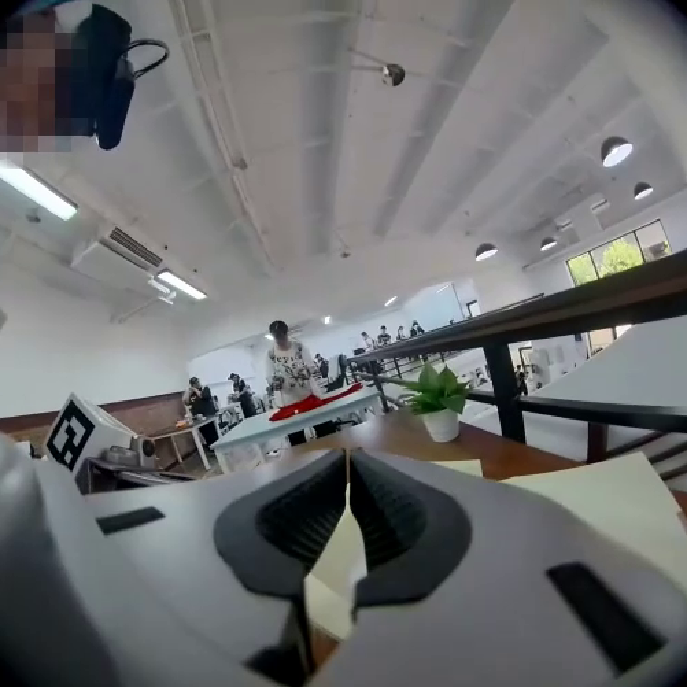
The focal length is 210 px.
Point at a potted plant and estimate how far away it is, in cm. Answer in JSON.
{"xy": [439, 395], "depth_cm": 49.5}
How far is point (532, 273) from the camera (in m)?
4.364
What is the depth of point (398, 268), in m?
4.348
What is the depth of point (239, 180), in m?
1.835
